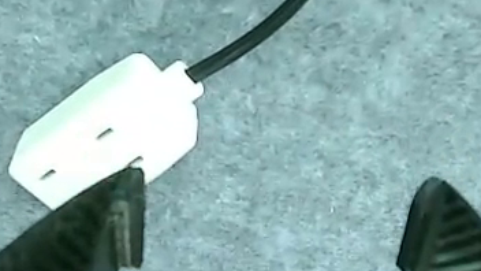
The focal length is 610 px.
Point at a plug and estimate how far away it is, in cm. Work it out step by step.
Pixel: (131, 117)
Edges: (36, 195), (189, 78)
Size in the image = sqrt((189 - 36)^2 + (195 - 78)^2) = 193 px
True size ≈ 5.4 cm
Distance = focal length * true size / size in the image = 610 * 5.4 / 193 = 17.1 cm
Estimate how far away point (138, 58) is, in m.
0.17
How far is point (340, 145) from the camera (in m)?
0.19
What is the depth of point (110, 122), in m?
0.16
